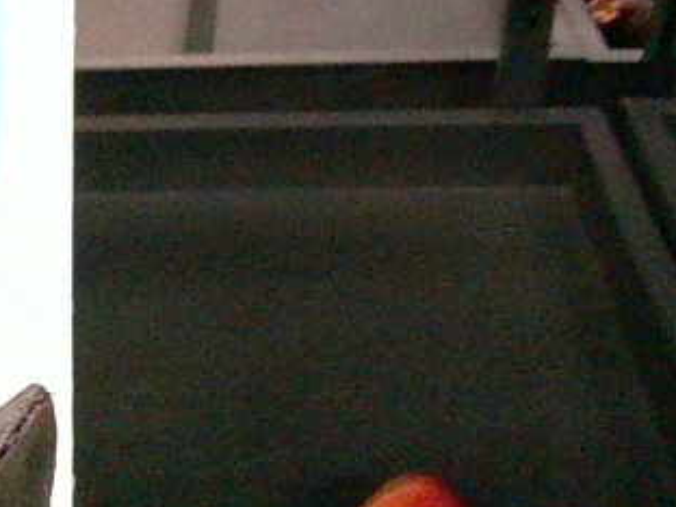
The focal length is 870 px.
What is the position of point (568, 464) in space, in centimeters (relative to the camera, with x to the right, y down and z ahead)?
(15.2, 13.9, 57.1)

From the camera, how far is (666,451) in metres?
0.57

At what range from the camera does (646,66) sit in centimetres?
83.8

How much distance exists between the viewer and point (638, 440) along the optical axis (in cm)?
58.4

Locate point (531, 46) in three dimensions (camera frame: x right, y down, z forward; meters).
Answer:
(0.176, -0.188, 0.779)

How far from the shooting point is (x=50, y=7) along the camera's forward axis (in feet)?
0.78

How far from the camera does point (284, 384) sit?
625 millimetres

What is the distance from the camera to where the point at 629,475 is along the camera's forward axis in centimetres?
56.1

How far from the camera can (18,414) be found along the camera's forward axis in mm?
91

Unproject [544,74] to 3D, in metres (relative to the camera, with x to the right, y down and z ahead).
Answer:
(0.192, -0.166, 0.796)

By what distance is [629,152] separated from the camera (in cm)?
79.5

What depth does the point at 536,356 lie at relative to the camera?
0.65 meters

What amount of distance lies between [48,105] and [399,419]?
425 mm
